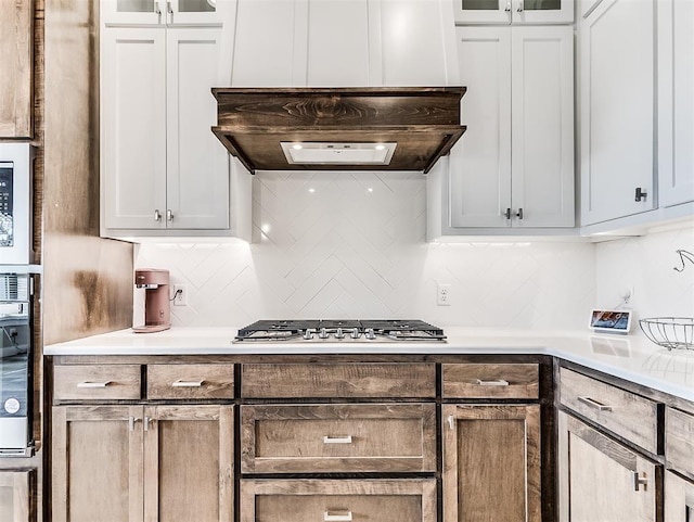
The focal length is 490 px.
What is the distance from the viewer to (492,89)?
82.8 inches

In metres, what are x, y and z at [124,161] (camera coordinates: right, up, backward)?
(-0.96, 0.43, -2.11)

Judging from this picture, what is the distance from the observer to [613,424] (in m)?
1.42

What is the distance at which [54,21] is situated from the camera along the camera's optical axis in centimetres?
186

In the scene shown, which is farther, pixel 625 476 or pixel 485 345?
pixel 485 345

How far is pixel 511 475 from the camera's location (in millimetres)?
1778

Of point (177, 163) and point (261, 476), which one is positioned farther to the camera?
point (177, 163)

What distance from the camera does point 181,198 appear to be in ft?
6.96

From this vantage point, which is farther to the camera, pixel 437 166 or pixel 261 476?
pixel 437 166

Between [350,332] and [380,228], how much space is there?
0.65m

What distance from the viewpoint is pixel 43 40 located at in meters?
1.81

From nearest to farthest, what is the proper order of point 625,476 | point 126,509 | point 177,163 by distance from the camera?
1. point 625,476
2. point 126,509
3. point 177,163

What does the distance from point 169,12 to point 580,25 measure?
1.75 metres

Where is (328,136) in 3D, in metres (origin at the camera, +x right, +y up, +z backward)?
(-0.07, 0.49, -1.92)

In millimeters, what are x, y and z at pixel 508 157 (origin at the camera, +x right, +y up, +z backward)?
(691, 442, -2109)

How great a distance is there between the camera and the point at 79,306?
201cm

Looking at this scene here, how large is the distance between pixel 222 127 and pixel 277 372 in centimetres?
93

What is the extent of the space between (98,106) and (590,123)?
211cm

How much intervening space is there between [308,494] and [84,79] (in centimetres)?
191

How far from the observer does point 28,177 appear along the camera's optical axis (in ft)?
5.81

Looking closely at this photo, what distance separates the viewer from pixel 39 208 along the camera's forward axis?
1796mm

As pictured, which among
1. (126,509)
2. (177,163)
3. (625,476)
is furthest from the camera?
(177,163)

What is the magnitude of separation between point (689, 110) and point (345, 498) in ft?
5.55
